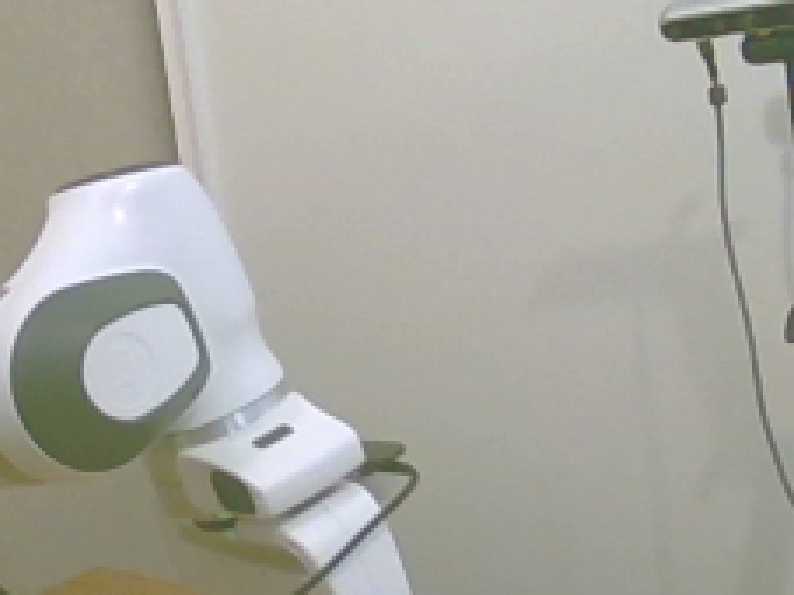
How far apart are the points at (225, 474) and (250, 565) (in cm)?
8.5
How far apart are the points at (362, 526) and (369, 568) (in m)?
0.021
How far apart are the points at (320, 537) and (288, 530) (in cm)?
1.6
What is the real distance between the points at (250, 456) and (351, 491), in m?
0.053
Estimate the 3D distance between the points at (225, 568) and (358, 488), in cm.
12.8
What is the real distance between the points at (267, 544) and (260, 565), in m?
0.019
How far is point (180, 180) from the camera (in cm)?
69.0
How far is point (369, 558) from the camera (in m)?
0.673
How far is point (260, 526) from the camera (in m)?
0.686
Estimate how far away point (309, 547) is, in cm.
66.2
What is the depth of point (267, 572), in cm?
72.9
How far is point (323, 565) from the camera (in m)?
0.663
